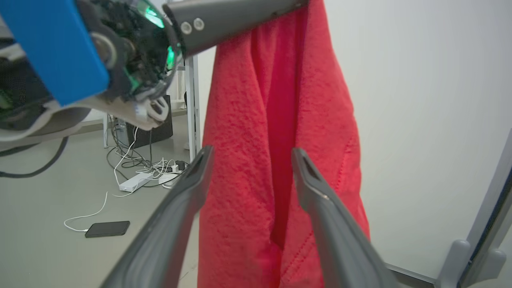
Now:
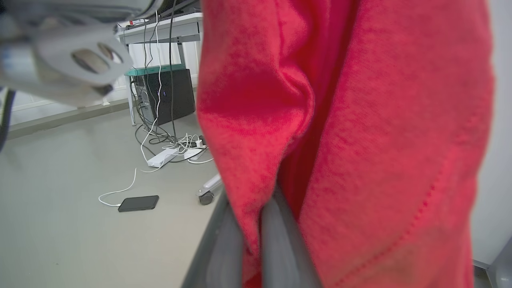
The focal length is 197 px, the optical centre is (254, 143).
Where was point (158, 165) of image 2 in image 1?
[131, 189]
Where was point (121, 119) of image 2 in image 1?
[91, 141]
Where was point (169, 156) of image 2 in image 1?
[143, 180]
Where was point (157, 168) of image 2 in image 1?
[130, 193]
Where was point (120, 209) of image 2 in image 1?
[87, 235]
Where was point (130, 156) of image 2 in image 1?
[100, 179]
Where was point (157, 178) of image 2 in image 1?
[128, 203]
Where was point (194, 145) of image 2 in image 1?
[170, 170]
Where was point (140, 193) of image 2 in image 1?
[109, 218]
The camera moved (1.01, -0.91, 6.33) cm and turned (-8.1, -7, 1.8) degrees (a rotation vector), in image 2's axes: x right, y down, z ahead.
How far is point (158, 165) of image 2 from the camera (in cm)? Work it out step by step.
Same point in image 1: (131, 189)
Lens distortion: small
Without the rotation = (131, 189) rotated by (8.1, 7, -1.8) degrees = (165, 162)
Disparity in x = 165 - 158 = 7 px, too small to triangulate
Depth by eye: about 118.5 cm
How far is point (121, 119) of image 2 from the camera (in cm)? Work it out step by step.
Same point in image 1: (91, 141)
Lens distortion: small
Without the rotation = (91, 141) rotated by (8.1, 7, -1.8) degrees = (126, 119)
Disparity in x = 126 - 121 = 5 px, too small to triangulate
Depth by eye: about 210.6 cm
